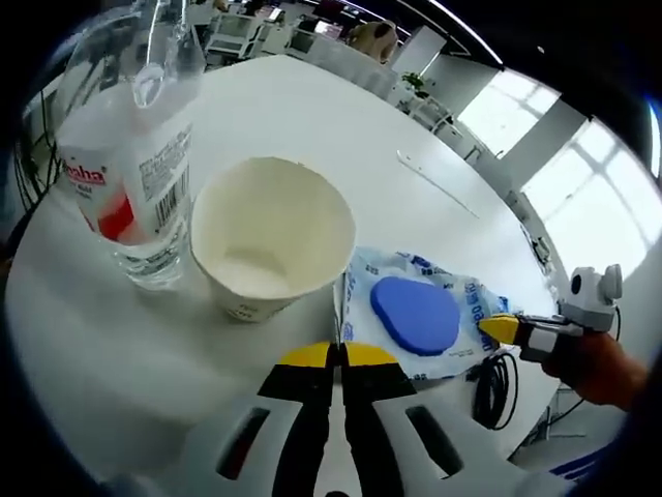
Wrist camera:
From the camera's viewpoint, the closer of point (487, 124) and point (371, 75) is point (371, 75).
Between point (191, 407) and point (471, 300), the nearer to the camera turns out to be point (191, 407).
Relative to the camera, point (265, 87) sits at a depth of thirteen inches.
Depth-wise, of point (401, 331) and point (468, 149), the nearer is point (401, 331).
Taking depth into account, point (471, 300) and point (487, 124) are one hundred sixty-two inches apart.
